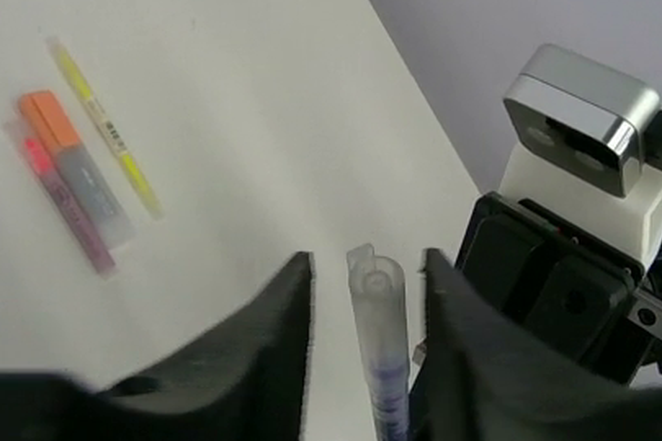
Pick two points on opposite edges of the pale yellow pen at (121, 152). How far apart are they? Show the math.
Physical span ~ 15.3 cm
Opposite edges: (51, 40), (161, 216)
Apparent span = sqrt((161 - 51)**2 + (216 - 40)**2) = 208 px
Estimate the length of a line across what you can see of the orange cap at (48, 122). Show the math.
Physical span ~ 4.2 cm
Opposite edges: (31, 94), (64, 149)
Apparent span = sqrt((64 - 31)**2 + (149 - 94)**2) = 64 px
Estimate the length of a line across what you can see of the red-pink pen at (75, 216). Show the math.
Physical span ~ 10.3 cm
Opposite edges: (25, 137), (109, 270)
Apparent span = sqrt((109 - 25)**2 + (270 - 137)**2) = 157 px
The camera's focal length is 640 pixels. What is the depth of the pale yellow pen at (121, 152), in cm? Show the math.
Distance = focal length * physical span / apparent span = 640 * 15.3 / 208 = 47.1 cm
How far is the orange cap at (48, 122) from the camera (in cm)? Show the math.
Distance = focal length * physical span / apparent span = 640 * 4.2 / 64 = 42.0 cm
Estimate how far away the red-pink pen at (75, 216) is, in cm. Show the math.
Distance = focal length * physical span / apparent span = 640 * 10.3 / 157 = 42.0 cm
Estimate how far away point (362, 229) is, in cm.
60.8
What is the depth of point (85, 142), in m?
0.448
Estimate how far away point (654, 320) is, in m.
0.209
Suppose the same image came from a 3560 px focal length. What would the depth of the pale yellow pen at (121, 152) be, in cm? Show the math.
Distance = focal length * physical span / apparent span = 3560 * 15.3 / 208 = 261.9 cm
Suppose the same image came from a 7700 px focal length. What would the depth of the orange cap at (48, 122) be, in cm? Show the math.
Distance = focal length * physical span / apparent span = 7700 * 4.2 / 64 = 505.3 cm
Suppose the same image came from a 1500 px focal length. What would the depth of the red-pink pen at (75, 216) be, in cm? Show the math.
Distance = focal length * physical span / apparent span = 1500 * 10.3 / 157 = 98.4 cm
